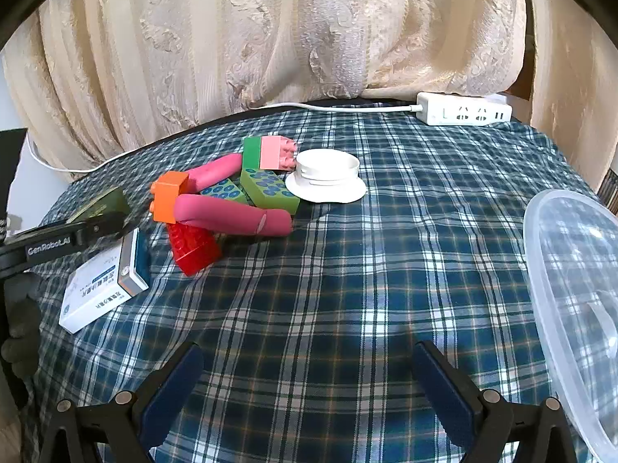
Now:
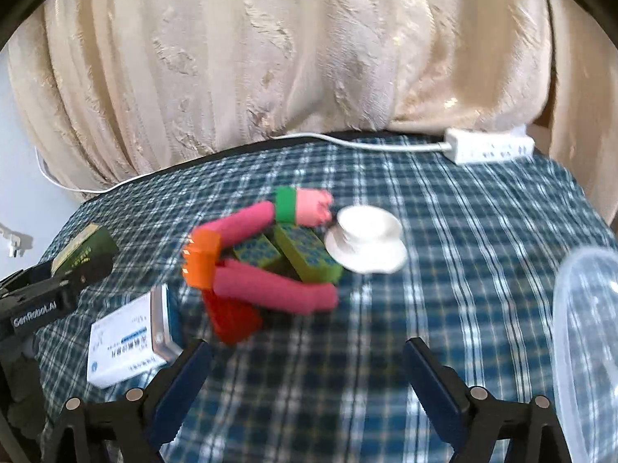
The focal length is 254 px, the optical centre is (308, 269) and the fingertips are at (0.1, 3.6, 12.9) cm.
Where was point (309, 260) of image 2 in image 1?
[267, 192]
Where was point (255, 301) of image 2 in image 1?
[213, 227]
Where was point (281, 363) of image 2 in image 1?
[233, 287]
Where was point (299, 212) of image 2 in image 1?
[262, 156]
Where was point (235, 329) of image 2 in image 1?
[195, 260]
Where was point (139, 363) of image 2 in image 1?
[106, 299]
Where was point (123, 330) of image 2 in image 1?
[95, 272]
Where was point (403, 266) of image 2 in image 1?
[362, 200]
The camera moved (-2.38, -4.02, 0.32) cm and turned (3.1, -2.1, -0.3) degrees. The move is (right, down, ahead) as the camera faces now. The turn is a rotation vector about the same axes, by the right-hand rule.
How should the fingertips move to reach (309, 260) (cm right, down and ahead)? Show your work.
In image 1: (267, 192)
Lens distortion: small
Without the rotation = (267, 192) rotated by (-3.1, 2.1, 0.3) degrees = (277, 207)
Disparity in y = 207 − 260 = -53 px
Pixels from centre = 207 − 269 = -62 px
Depth = (focal length × move down − pixels from centre × move ahead) / disparity = (254 × (-4.02) − (-62) × 0.32) / (-53) = (-1021.08 − (-19.84)) / (-53) = -1001.24 / (-53) = 18.9 cm
Right of the camera = (x − centre x) × depth / focal length = (309 − 308) × 18.9 / 254 = 0.1 cm
Down from the camera = (y − centre y) × depth / focal length = (260 − 269) × 18.9 / 254 = -0.7 cm
Offset = (right, down, depth) − fingertips = (0.1, -0.7, 18.9) − (0.1, 3.6, 12.9) = (0.0, -4.3, 6.0) cm
Between the fingers? no
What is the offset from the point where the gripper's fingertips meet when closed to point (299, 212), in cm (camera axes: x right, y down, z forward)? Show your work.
In image 1: (262, 156)
Lens distortion: too large to triangulate
Depth ≈ 20.9 cm
Right of the camera = (x − centre x) × depth / focal length = (299 − 308) × 20.9 / 254 = -0.7 cm
Down from the camera = (y − centre y) × depth / focal length = (212 − 269) × 20.9 / 254 = -4.7 cm
Offset = (right, down, depth) − fingertips = (-0.7, -4.7, 20.9) − (0.1, 3.6, 12.9) = (-0.8, -8.3, 8.0) cm
Between the fingers? no
